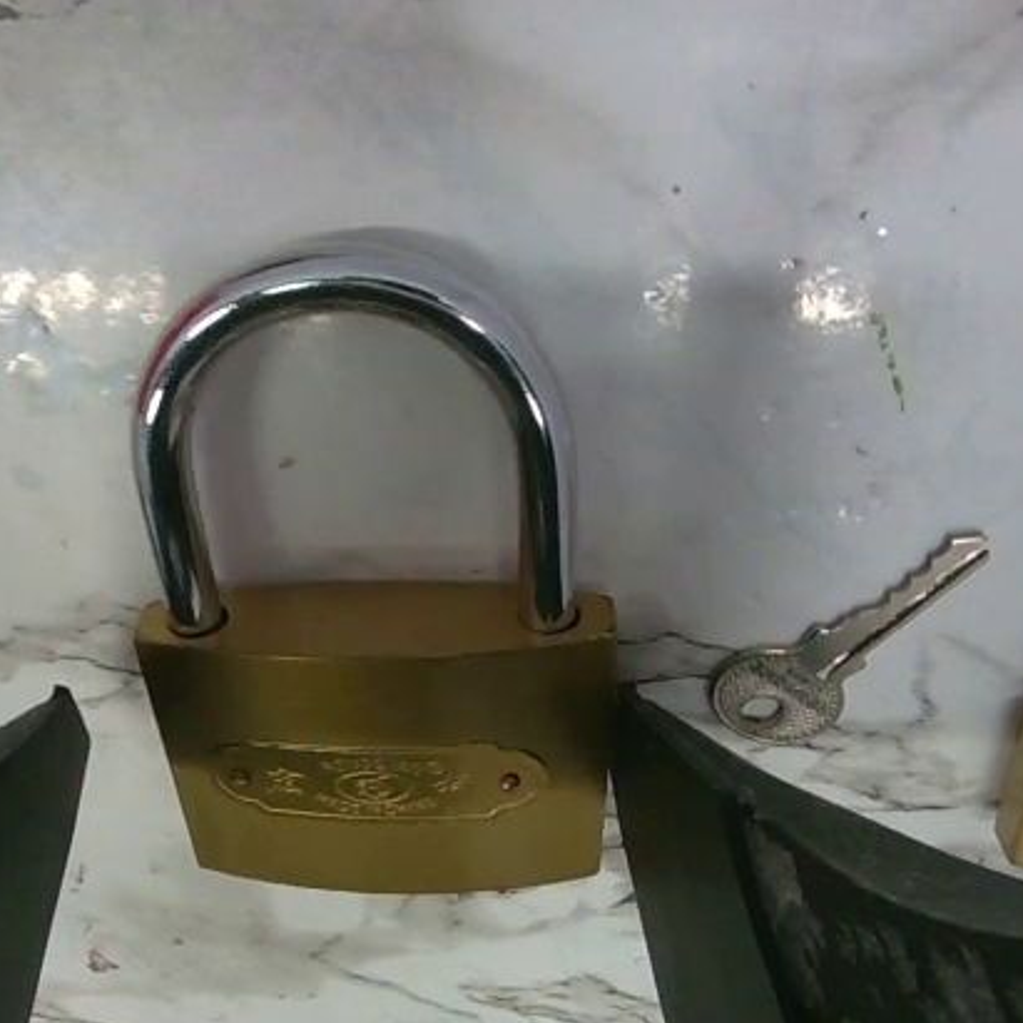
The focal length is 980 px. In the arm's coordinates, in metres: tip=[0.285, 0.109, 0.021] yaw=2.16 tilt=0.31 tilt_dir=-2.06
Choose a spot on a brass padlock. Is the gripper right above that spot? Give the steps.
Brass padlock: pixel (374, 738)
Where the gripper would land: (345, 724)
Offset right in the picture ≈ 0.007 m
Offset up in the picture ≈ 0.006 m
Picture right, in the arm's axes = (cos(yaw), sin(yaw)) = (cos(2.16), sin(2.16)) = (-0.556, 0.831)
Picture up, in the arm's axes = (-sin(yaw), cos(yaw)) = (-0.831, -0.556)
Move = offset right × picture right + offset up × picture up = 0.007 × (-0.556, 0.831) + 0.006 × (-0.831, -0.556) = (-0.009, 0.002) m
New position = tip + move = (0.285, 0.109) + (-0.009, 0.002) = (0.276, 0.111) m
Length of the move = √((-0.009)² + 0.002²) = 0.009 m
Lined up (within 0.02 m)? 0.009 < 0.02, so yes
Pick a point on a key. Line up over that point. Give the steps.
Key: pixel (780, 695)
Where the gripper would land: (345, 724)
Offset right in the picture ≈ 0.065 m
Offset up in the picture ≈ 0.005 m
Picture right, in the arm's axes = (cos(yaw), sin(yaw)) = (cos(2.16), sin(2.16)) = (-0.556, 0.831)
Picture up, in the arm's axes = (-sin(yaw), cos(yaw)) = (-0.831, -0.556)
Move = offset right × picture right + offset up × picture up = 0.065 × (-0.556, 0.831) + 0.005 × (-0.831, -0.556) = (-0.040, 0.051) m
New position = tip + move = (0.285, 0.109) + (-0.040, 0.051) = (0.245, 0.160) m
Length of the move = √((-0.040)² + 0.051²) = 0.065 m
Already lined up (within 0.02 m)? 0.065 ≥ 0.02, so no
